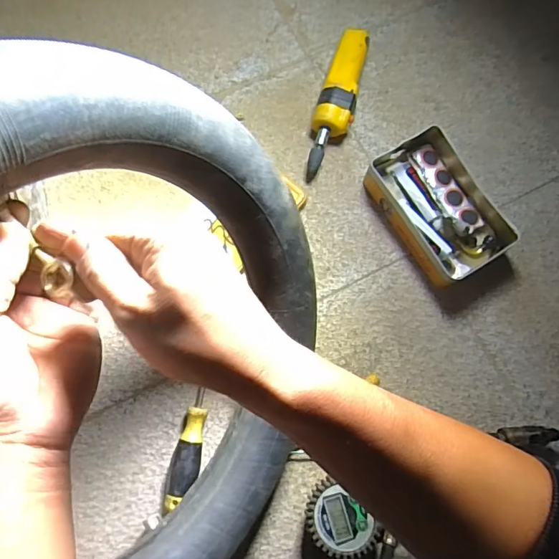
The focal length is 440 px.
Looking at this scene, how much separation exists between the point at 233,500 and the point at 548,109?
1.976 feet

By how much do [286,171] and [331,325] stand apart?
0.202 m

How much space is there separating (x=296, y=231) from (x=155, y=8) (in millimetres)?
432

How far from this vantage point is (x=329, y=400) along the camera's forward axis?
0.695ft

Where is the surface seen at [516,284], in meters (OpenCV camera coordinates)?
(0.285, 0.006, 0.532)

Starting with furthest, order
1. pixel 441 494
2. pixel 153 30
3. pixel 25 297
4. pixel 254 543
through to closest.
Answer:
pixel 153 30, pixel 254 543, pixel 25 297, pixel 441 494

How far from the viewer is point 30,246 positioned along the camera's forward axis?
0.763ft

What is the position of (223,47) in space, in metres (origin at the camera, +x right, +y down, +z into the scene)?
(-0.075, -0.312, 0.595)

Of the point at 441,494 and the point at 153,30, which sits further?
the point at 153,30

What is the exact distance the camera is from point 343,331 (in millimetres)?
521

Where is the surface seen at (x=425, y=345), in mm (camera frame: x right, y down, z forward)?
(170, 77, 516)

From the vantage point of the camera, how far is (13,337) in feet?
0.733

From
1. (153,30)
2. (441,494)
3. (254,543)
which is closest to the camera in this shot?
(441,494)

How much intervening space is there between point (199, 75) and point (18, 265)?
17.65 inches

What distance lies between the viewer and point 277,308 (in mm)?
420

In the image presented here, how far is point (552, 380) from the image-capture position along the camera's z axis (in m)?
0.508

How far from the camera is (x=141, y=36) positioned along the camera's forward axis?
0.599 m

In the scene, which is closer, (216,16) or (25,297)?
(25,297)

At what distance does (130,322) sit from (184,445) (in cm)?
31.1

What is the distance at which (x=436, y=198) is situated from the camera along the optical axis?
1.765 ft

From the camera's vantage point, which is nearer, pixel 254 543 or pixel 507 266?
pixel 254 543

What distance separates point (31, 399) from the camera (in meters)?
0.217

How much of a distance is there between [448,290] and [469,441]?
31.0 centimetres
